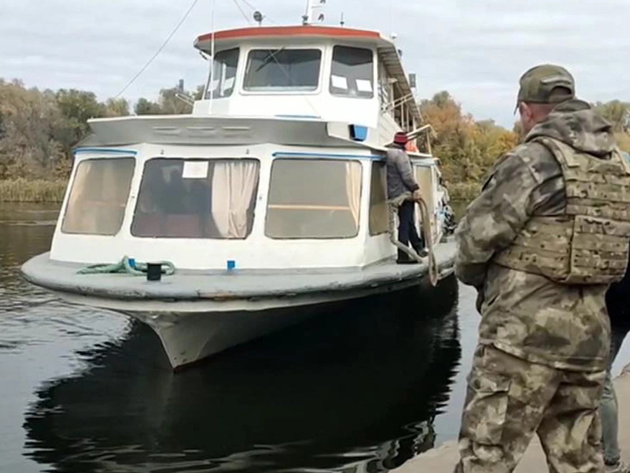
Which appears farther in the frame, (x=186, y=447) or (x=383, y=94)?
(x=383, y=94)

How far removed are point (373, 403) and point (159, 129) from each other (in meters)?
3.28

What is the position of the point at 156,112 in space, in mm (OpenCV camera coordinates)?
(-10396, -8128, 57795)

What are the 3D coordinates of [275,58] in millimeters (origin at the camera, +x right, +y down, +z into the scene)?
(-518, -2306, 11468)

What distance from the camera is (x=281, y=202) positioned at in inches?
336

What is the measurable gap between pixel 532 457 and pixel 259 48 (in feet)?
25.9

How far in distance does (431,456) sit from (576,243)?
2129mm

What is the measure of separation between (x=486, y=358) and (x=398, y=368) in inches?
251

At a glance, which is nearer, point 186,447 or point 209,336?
point 186,447

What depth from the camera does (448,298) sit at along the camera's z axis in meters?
14.5

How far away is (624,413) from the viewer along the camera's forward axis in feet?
17.5

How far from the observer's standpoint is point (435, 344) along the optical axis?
11103mm

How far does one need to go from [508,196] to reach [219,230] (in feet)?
18.1

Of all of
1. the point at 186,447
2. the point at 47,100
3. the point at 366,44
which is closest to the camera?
the point at 186,447

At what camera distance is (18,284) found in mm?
15659

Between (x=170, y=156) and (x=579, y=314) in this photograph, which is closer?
(x=579, y=314)

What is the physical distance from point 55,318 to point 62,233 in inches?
149

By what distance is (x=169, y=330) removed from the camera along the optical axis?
7873 mm

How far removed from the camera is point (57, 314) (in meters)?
12.7

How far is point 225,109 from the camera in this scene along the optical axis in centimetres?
1145

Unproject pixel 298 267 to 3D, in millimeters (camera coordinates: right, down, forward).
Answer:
(-156, 288, 8342)

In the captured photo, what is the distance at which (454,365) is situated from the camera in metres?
10.0

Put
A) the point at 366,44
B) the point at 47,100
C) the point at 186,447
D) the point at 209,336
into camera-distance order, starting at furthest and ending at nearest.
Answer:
the point at 47,100, the point at 366,44, the point at 209,336, the point at 186,447
